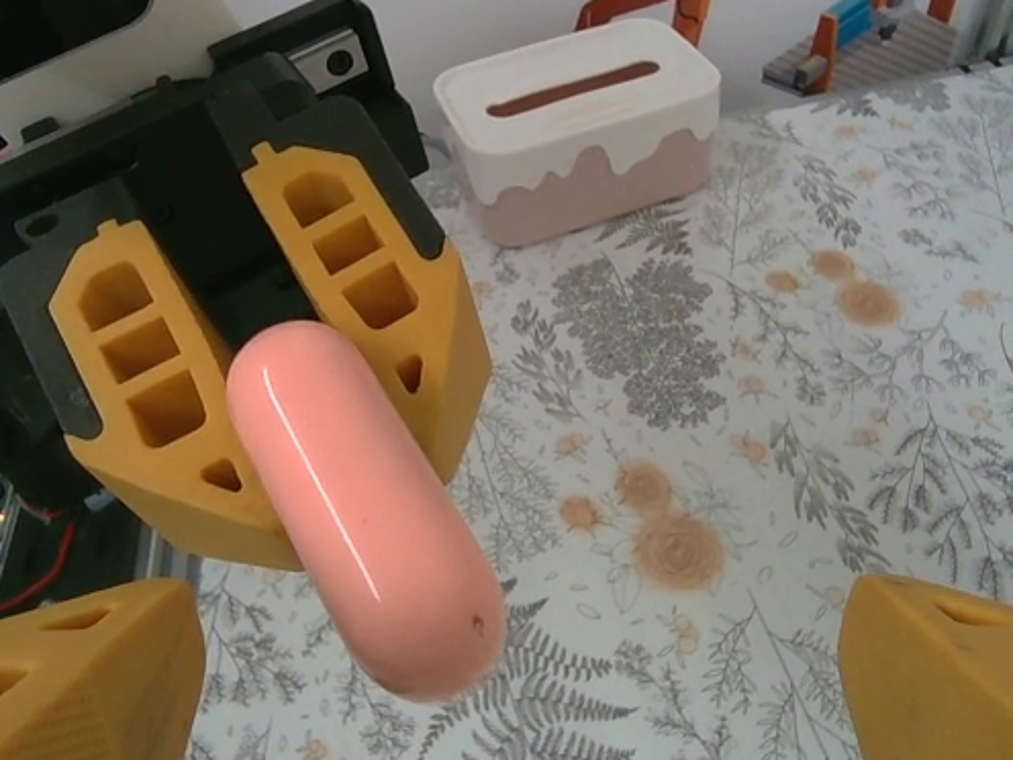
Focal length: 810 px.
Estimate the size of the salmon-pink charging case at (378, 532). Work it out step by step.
True size ≈ 5.8 cm
Edges: (267, 329), (464, 689)
Size in pixels = √((464 - 267)² + (689 - 329)²) = 410 px
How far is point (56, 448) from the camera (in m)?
0.396
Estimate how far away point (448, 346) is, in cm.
13.4
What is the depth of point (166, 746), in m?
0.087
